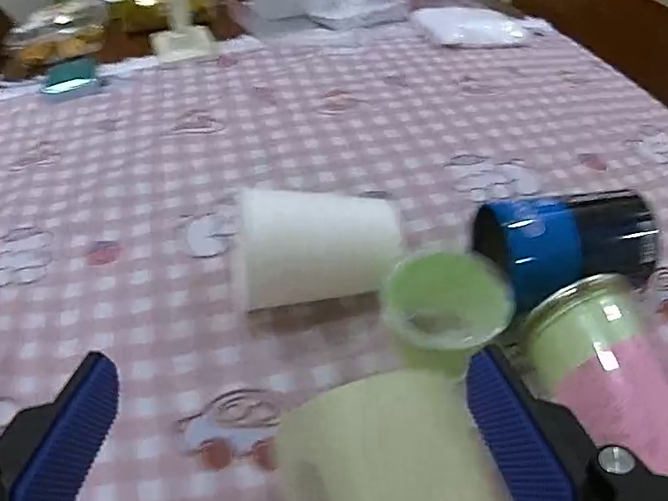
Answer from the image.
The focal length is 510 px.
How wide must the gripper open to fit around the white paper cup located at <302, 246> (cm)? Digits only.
5.7
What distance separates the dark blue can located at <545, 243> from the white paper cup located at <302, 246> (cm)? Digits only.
12.7
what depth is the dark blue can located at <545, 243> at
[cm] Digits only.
24.0
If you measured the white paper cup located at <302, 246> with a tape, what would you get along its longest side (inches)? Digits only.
3.6
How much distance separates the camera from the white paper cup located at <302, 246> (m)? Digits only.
0.258
